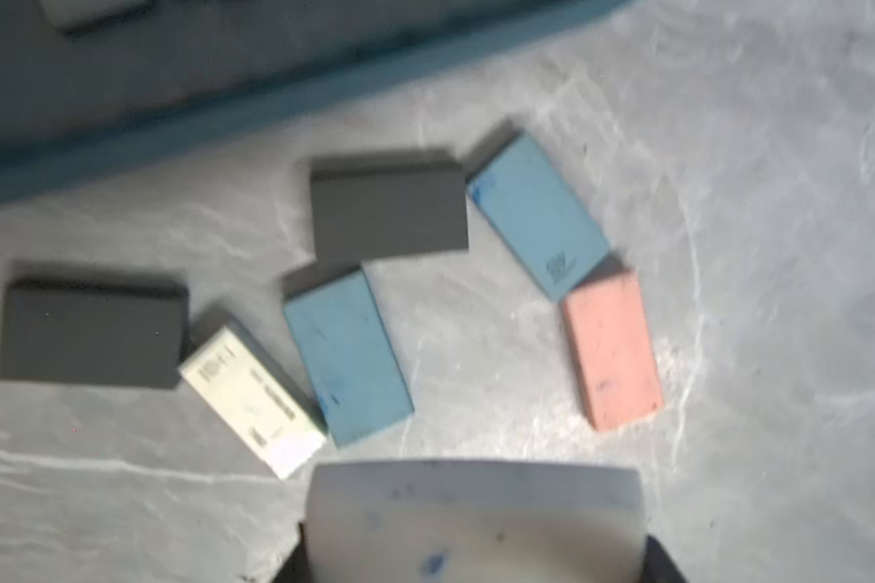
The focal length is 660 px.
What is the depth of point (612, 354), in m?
0.207
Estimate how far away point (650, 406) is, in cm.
21.2
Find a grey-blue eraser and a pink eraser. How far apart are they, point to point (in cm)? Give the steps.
Grey-blue eraser: pixel (524, 197), depth ≈ 19.7 cm
Pink eraser: pixel (609, 331), depth ≈ 20.7 cm
Offset across the image ≈ 4.8 cm
Depth offset = 20.7 - 19.7 = 1.0 cm
Distance = √(offset across the image² + depth offset²) = √(4.8² + 1.0²) = 4.9 cm
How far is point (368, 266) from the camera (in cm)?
19.9
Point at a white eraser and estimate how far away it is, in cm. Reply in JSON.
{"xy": [223, 372], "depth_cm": 18.2}
